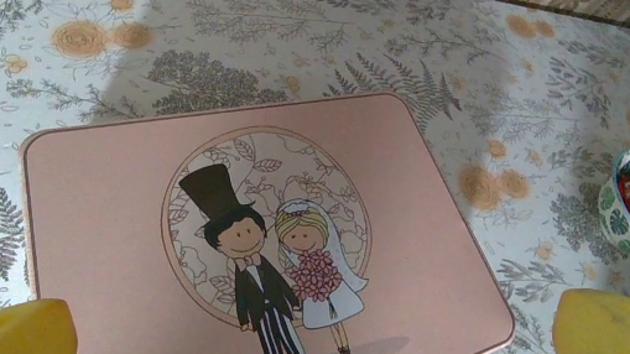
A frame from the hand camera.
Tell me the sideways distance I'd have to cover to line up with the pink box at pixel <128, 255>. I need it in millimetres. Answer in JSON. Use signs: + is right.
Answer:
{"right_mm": -87}
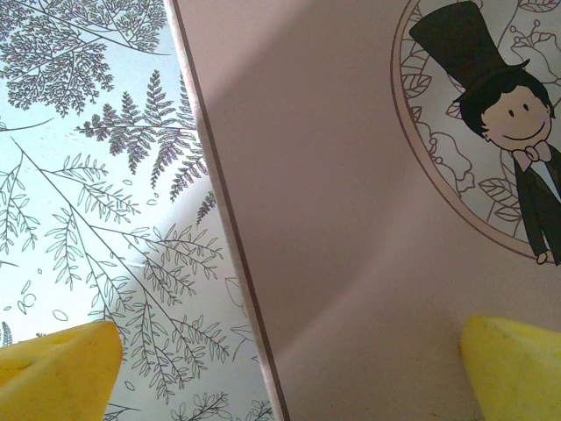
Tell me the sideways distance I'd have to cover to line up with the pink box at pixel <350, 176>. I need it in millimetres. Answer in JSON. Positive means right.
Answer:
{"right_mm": 20}
